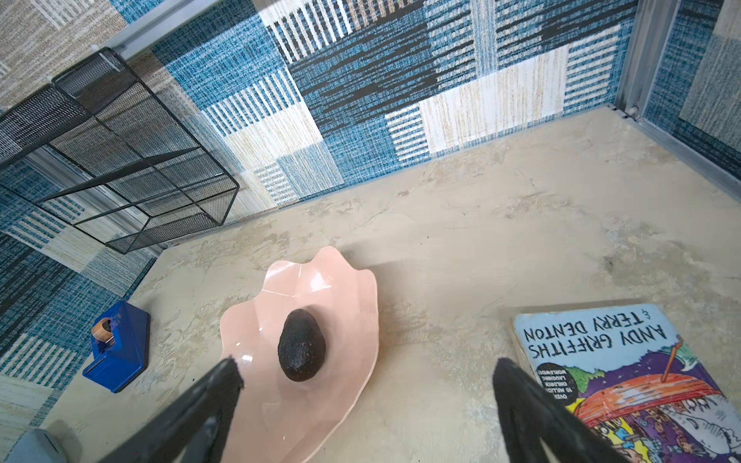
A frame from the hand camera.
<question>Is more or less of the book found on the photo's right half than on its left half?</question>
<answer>More.</answer>
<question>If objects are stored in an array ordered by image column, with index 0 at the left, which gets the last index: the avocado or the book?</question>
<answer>The book.</answer>
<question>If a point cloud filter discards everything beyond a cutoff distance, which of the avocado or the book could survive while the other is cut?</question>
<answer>The book.</answer>
